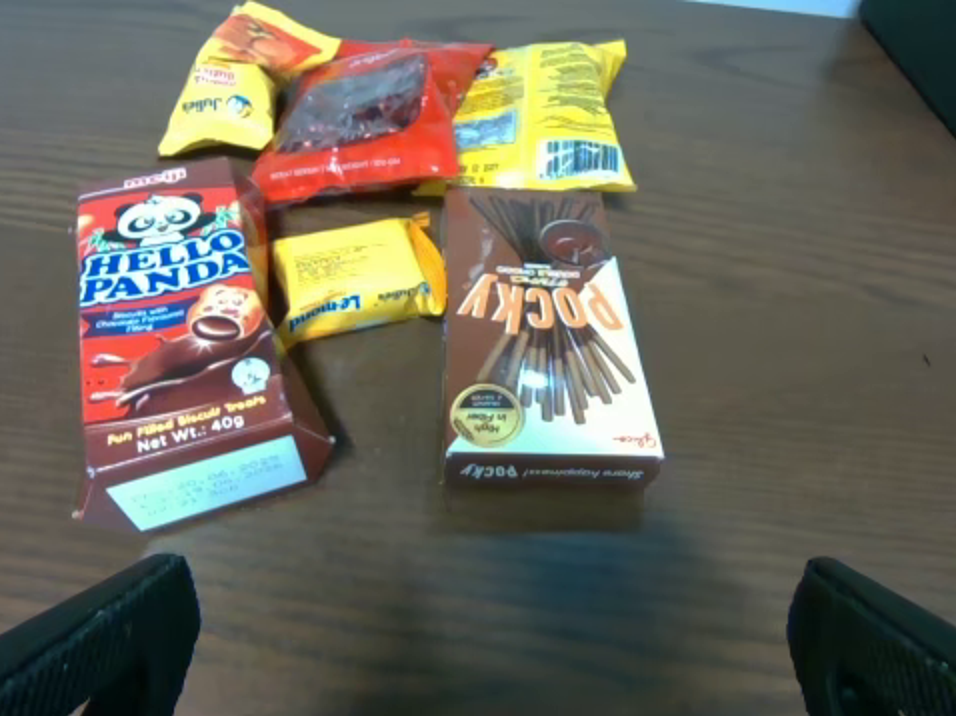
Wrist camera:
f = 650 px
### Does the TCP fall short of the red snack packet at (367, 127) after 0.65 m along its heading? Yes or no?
no

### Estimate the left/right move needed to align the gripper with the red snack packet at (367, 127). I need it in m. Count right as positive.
-0.059

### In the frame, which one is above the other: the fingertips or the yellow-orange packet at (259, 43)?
the yellow-orange packet at (259, 43)

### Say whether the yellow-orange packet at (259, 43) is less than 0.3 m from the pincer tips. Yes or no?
no

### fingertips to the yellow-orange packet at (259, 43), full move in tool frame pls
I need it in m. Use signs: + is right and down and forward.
(-0.131, -0.073, 0.337)

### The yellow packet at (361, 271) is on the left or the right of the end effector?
left

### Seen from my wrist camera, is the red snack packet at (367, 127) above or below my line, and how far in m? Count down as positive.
-0.035

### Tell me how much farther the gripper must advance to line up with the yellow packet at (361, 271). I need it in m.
0.184

